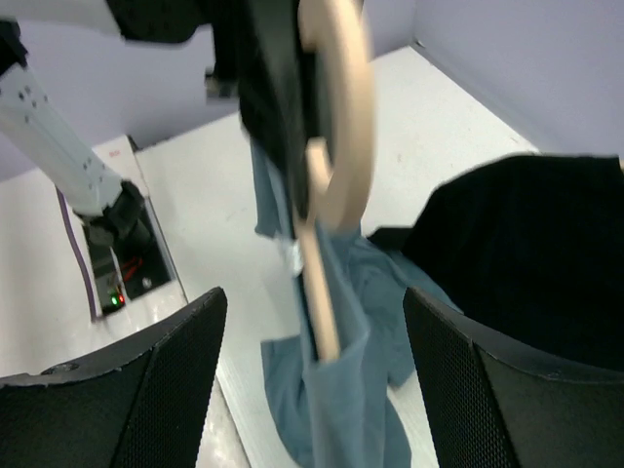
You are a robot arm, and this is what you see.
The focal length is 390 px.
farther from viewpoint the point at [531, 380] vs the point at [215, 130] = point at [215, 130]
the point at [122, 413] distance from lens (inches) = 3
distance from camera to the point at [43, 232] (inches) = 27
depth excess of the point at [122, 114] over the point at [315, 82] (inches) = 25
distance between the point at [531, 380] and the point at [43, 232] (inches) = 33
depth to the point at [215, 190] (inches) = 29
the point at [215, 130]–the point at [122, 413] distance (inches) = 32
